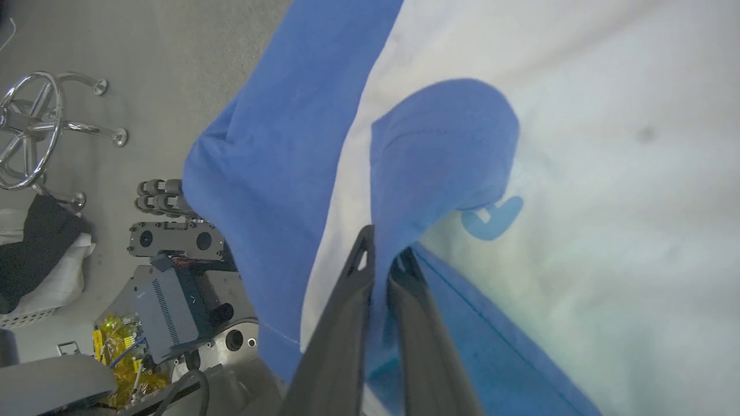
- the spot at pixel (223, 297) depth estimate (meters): 0.405
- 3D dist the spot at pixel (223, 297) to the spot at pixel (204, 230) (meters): 0.101
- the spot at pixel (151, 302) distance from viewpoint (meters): 0.397
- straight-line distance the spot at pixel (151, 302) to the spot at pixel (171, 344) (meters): 0.070
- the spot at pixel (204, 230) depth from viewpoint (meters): 0.391
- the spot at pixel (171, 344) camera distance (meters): 0.375
